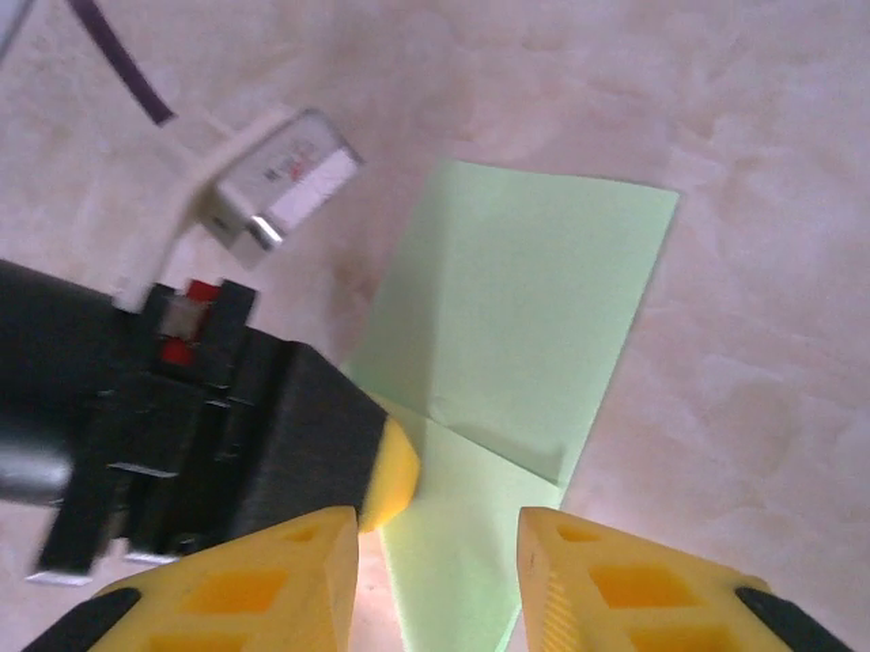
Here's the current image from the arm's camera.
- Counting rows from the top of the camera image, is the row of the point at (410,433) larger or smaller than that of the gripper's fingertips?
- smaller
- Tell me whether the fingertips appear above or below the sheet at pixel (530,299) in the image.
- below
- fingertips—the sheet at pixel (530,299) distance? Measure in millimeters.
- 109 millimeters
